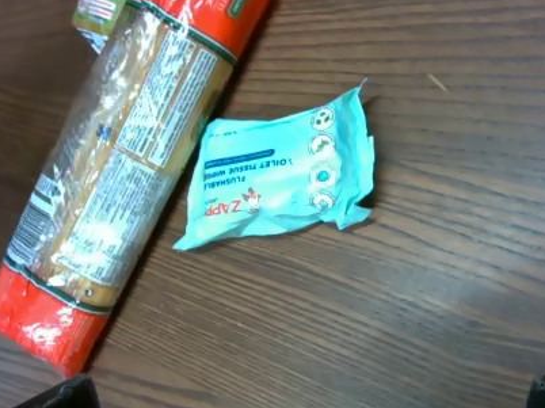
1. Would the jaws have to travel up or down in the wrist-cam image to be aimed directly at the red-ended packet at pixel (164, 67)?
Up.
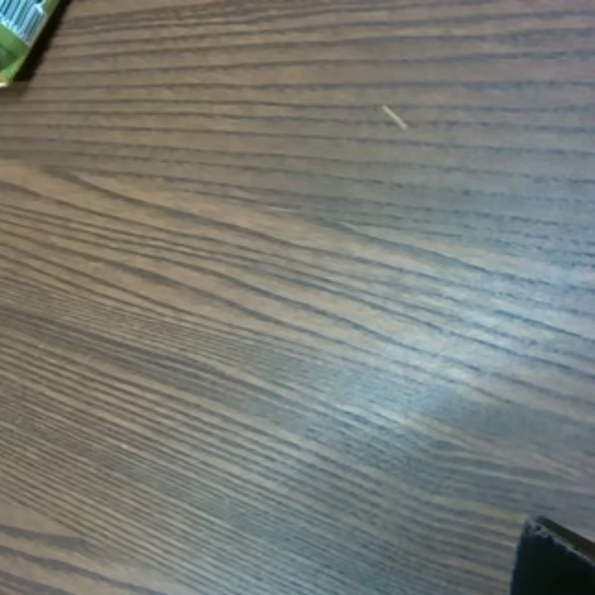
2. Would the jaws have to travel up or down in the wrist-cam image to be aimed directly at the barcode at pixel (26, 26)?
Up.
